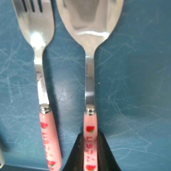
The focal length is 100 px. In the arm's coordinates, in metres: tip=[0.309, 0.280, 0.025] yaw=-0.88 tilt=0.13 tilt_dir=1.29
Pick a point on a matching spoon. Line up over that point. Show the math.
Matching spoon: at (89, 116)
Spot straight below the gripper: (90, 138)
Gap right in the image ≈ -0.001 m
Gap up in the image ≈ 0.029 m
Image right, in the arm's axes = (cos(yaw), sin(yaw)) = (cos(-0.88), sin(-0.88)) = (0.637, -0.771)
Image up, in the arm's axes = (-sin(yaw), cos(yaw)) = (0.771, 0.637)
Move = gap right × image right + gap up × image up = -0.001 × (0.637, -0.771) + 0.029 × (0.771, 0.637) = (0.022, 0.019) m
New position = tip + move = (0.309, 0.280) + (0.022, 0.019) = (0.331, 0.299) m
Length of the move = √(0.022² + 0.019²) = 0.029 m
Already lined up (within 0.02 m)? 0.029 ≥ 0.02, so no
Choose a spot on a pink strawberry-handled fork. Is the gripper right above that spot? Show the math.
Pink strawberry-handled fork: at (43, 89)
Spot straight below the gripper: (90, 138)
Gap right in the image ≈ -0.039 m
Gap up in the image ≈ 0.049 m
Image right, in the arm's axes = (cos(yaw), sin(yaw)) = (cos(-0.88), sin(-0.88)) = (0.637, -0.771)
Image up, in the arm's axes = (-sin(yaw), cos(yaw)) = (0.771, 0.637)
Move = gap right × image right + gap up × image up = -0.039 × (0.637, -0.771) + 0.049 × (0.771, 0.637) = (0.013, 0.061) m
New position = tip + move = (0.309, 0.280) + (0.013, 0.061) = (0.322, 0.341) m
Length of the move = √(0.013² + 0.061²) = 0.062 m
Lined up (within 0.02 m)? 0.062 ≥ 0.02, so no
